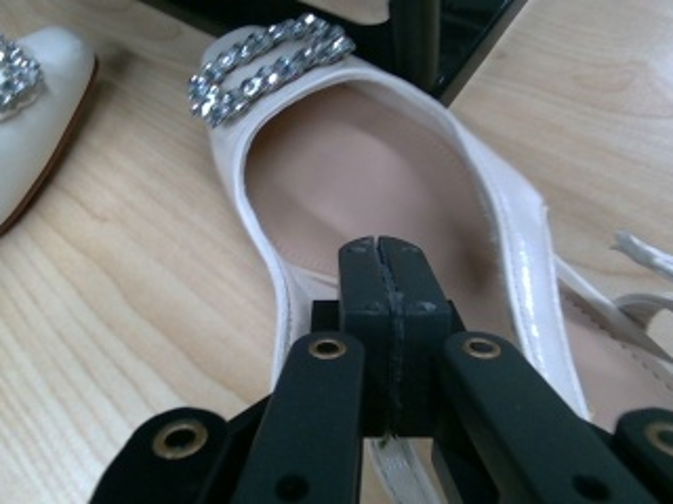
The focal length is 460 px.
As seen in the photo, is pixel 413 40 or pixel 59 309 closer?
pixel 413 40

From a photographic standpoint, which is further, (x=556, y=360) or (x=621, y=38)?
(x=621, y=38)

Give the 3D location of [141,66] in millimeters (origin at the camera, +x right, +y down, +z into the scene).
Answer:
(-97, -93, 228)

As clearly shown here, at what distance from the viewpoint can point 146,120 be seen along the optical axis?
8.43 inches

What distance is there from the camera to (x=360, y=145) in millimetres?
168

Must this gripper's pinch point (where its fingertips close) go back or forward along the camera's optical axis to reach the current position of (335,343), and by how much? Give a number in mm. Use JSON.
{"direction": "back", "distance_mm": 40}

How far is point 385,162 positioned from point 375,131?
0.013 metres

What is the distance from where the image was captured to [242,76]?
0.540 ft

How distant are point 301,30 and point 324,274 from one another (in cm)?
9.0

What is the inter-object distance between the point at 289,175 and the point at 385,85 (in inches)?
1.89

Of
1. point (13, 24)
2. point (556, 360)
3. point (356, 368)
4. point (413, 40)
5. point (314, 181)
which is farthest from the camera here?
point (13, 24)

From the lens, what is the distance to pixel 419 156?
0.161 m

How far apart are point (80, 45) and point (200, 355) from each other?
0.151 meters

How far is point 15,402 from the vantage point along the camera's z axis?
6.83 inches

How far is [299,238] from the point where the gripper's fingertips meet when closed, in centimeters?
6.2

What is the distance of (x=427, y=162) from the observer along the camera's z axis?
0.159 m

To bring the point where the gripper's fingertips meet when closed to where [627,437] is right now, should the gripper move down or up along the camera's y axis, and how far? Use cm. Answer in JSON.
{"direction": "down", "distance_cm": 1.6}

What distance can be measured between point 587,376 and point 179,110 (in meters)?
0.194

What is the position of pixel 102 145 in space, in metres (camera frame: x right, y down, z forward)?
(-0.110, -0.050, 0.214)

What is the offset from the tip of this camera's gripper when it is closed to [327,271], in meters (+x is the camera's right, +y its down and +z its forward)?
(-0.013, 0.001, 0.051)

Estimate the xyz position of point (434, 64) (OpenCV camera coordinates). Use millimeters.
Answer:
(35, -67, 163)

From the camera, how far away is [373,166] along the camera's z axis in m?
0.166

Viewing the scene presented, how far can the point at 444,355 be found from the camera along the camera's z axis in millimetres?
71

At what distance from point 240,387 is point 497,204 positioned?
0.343ft

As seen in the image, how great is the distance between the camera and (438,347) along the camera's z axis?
77 mm

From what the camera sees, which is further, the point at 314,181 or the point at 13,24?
the point at 13,24

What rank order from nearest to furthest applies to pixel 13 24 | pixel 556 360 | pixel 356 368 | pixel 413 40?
1. pixel 356 368
2. pixel 556 360
3. pixel 413 40
4. pixel 13 24
